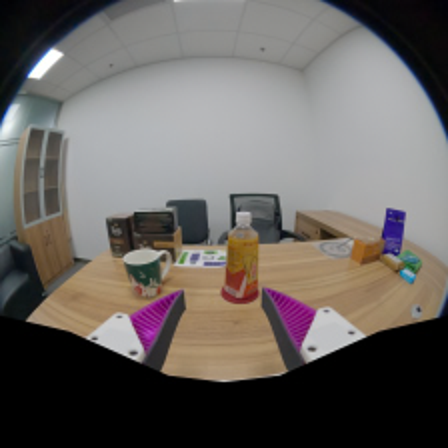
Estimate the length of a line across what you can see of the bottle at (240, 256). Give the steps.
True span ~ 5.8 cm
Edges: (227, 255), (257, 259)
Span in the image = sqrt((257 - 227)**2 + (259 - 255)**2) = 30 px
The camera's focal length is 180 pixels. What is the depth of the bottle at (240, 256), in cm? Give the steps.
Depth = focal length * true span / span in the image = 180 * 5.8 / 30 = 34.8 cm
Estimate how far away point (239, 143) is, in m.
1.562
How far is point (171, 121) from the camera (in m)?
1.442
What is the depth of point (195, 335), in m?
0.254
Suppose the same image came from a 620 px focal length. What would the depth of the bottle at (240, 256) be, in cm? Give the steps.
Depth = focal length * true span / span in the image = 620 * 5.8 / 30 = 119.9 cm
